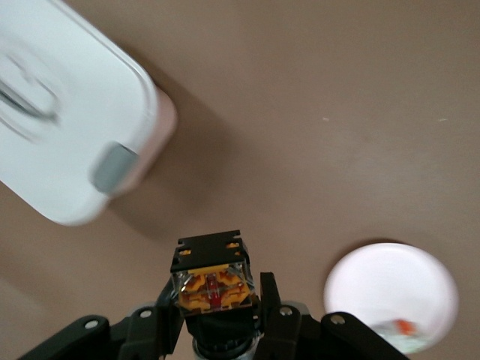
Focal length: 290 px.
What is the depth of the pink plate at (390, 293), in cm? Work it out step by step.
True span ≈ 19.9 cm
Opposite edges: (338, 262), (453, 323)
Apparent span = √((453 - 338)² + (323 - 262)²) = 130 px
Depth = focal length × true span / apparent span = 290 × 19.9 / 130 = 44.4 cm
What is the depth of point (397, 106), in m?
0.436
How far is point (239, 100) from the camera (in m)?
0.478
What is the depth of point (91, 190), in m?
0.368
